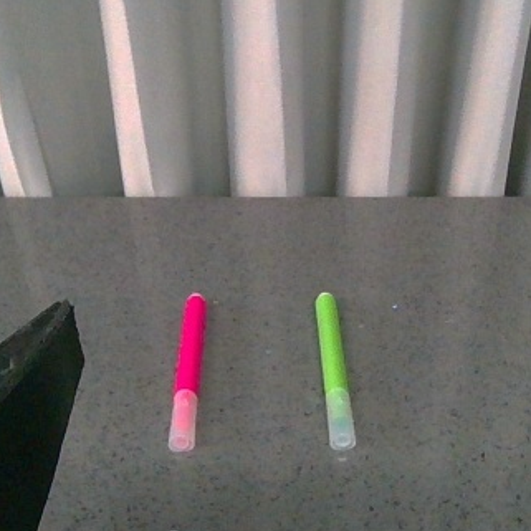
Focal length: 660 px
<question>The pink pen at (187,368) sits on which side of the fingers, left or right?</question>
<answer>Left.</answer>
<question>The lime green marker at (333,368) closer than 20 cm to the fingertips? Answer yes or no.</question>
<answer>No.</answer>
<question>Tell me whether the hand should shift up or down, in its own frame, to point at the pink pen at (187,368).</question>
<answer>Down.</answer>
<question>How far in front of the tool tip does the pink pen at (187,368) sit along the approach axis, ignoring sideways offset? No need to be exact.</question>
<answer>About 24 cm.</answer>
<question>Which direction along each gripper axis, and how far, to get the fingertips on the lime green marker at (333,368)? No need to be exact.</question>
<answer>2 cm right, 27 cm down, 25 cm forward.</answer>
